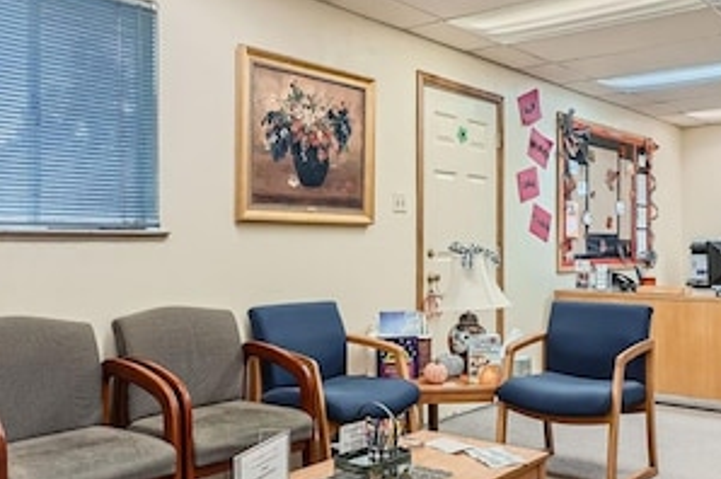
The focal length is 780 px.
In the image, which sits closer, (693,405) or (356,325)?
(356,325)

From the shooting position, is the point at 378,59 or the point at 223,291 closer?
the point at 223,291

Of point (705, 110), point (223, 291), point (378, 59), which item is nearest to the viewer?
point (223, 291)

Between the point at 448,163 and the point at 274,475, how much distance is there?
10.5 ft

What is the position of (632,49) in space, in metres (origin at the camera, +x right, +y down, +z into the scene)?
(1.78, -1.23, 4.96)

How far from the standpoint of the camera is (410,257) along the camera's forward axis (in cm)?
469

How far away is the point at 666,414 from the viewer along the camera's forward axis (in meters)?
5.00

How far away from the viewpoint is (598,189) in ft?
21.6

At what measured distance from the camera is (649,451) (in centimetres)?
367

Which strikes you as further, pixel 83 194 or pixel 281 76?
pixel 281 76

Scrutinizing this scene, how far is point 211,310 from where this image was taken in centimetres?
353

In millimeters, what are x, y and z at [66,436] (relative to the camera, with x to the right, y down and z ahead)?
(-1041, 708, 2851)

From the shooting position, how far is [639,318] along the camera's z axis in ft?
12.5

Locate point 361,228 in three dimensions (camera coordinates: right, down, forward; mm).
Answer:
(18, -57, 4396)

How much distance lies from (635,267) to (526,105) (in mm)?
2176

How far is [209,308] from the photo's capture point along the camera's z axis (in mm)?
3596

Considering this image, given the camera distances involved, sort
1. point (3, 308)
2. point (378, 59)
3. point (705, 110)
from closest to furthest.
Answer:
1. point (3, 308)
2. point (378, 59)
3. point (705, 110)

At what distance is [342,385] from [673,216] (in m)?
5.53

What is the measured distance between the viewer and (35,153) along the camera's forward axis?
3121 mm

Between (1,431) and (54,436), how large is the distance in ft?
1.71

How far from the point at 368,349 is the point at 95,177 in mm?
1723

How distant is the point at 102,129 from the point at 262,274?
102cm

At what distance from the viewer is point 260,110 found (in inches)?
152
